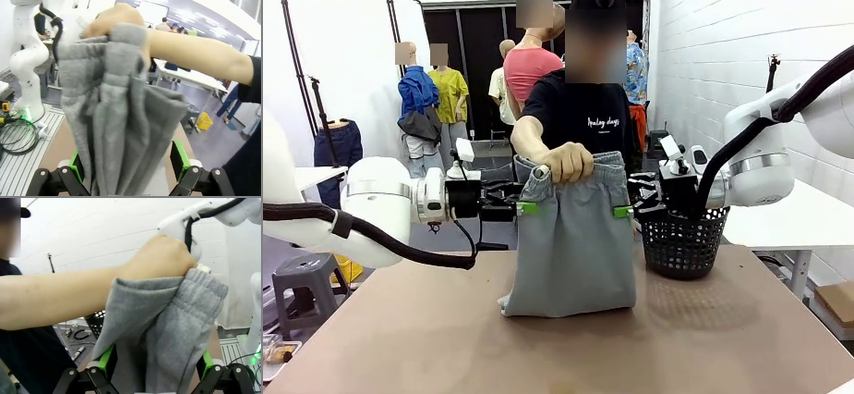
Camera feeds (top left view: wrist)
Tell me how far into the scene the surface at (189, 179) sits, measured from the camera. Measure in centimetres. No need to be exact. 9 centimetres.
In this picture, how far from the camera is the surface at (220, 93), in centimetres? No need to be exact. 417 centimetres.
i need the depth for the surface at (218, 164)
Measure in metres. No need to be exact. 1.72 metres.
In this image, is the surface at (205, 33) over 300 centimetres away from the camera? Yep.
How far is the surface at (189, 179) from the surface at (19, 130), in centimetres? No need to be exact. 82 centimetres.
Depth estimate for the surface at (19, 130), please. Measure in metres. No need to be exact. 0.61 metres.
